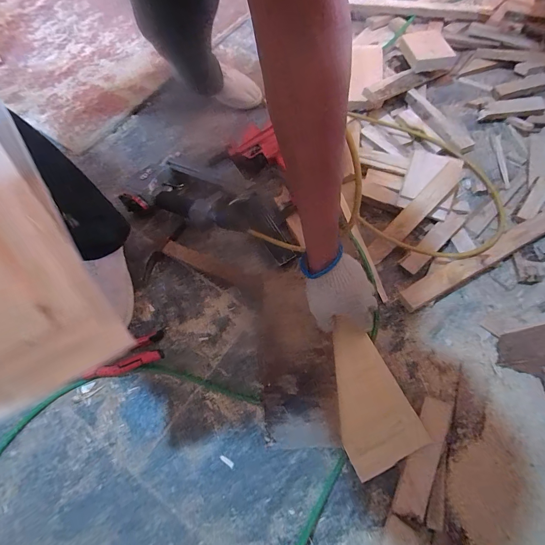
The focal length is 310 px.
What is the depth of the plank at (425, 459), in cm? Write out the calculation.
Opposite edges: (440, 400), (406, 517)
True span ≈ 18.5 cm
Apparent span = √((440 - 406)² + (517 - 400)²) = 122 px
Distance from the camera = focal length × true span / apparent span = 310 × 18.5 / 122 = 47.0 cm
